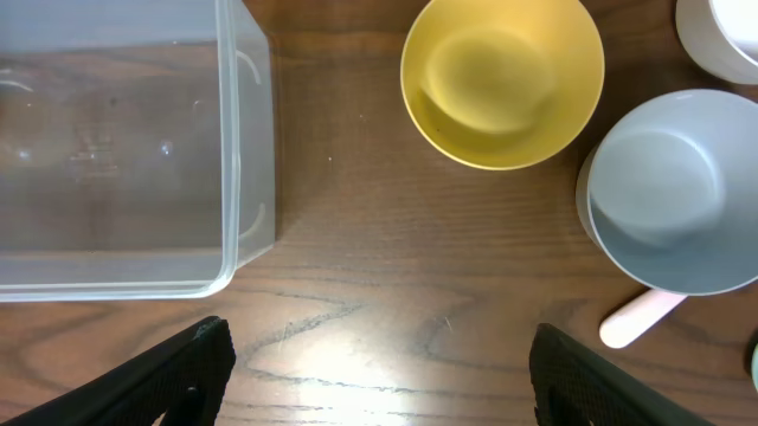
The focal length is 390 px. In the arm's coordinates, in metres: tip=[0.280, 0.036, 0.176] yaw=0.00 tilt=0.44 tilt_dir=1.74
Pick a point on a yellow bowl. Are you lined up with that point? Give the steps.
Yellow bowl: pixel (503, 65)
Where the gripper would land: (396, 260)
Gap right in the image ≈ 0.074 m
Gap up in the image ≈ 0.139 m
Image right, in the arm's axes = (cos(yaw), sin(yaw)) = (cos(0.00), sin(0.00)) = (1.000, 0.000)
Image up, in the arm's axes = (-sin(yaw), cos(yaw)) = (0.000, 1.000)
Move = gap right · image right + gap up · image up = 0.074 · (1.000, 0.000) + 0.139 · (0.000, 1.000) = (0.074, 0.139) m
New position = tip + move = (0.280, 0.036) + (0.074, 0.139) = (0.354, 0.175) m
Distance to move = √(0.074² + 0.139²) = 0.157 m
Lined up (within 0.02 m)? 0.157 ≥ 0.02, so no
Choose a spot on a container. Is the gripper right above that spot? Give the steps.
Container: pixel (137, 110)
Where the gripper would land: (396, 260)
Gap right in the image ≈ -0.200 m
Gap up in the image ≈ 0.111 m
Image right, in the arm's axes = (cos(yaw), sin(yaw)) = (cos(0.00), sin(0.00)) = (1.000, 0.000)
Image up, in the arm's axes = (-sin(yaw), cos(yaw)) = (0.000, 1.000)
Move = gap right · image right + gap up · image up = -0.200 · (1.000, 0.000) + 0.111 · (0.000, 1.000) = (-0.200, 0.111) m
New position = tip + move = (0.280, 0.036) + (-0.200, 0.111) = (0.080, 0.147) m
Distance to move = √((-0.200)² + 0.111²) = 0.229 m
Lined up (within 0.02 m)? 0.229 ≥ 0.02, so no
